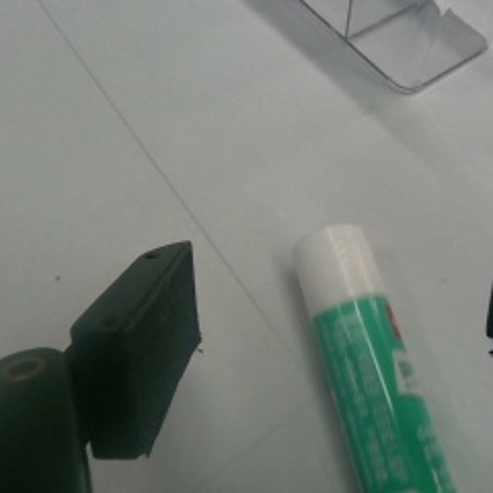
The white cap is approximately 2 cm in width.
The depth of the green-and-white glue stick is 11 cm.
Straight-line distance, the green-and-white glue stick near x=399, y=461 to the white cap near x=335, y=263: 6 cm.
